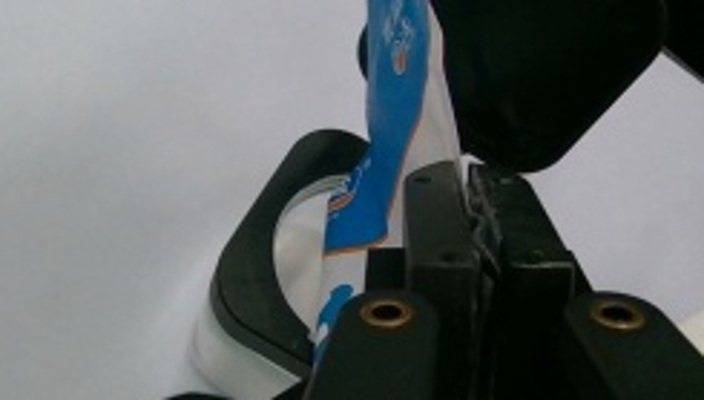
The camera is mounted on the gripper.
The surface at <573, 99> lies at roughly 18 cm from the camera.
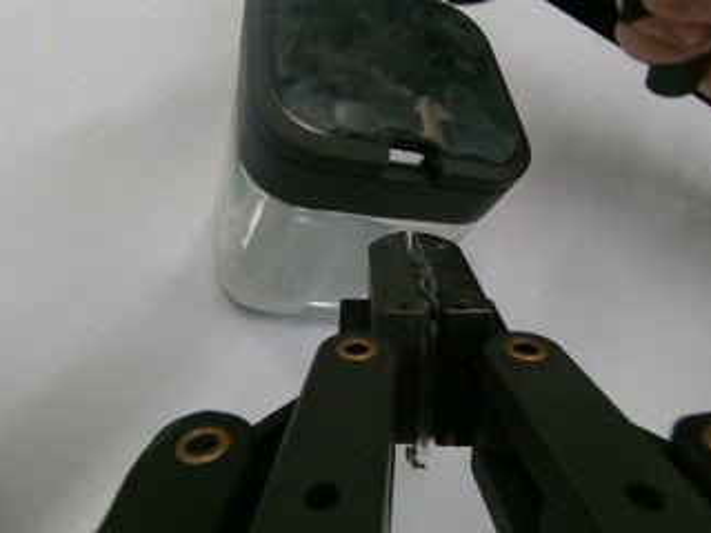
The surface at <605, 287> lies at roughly 24 cm from the camera.
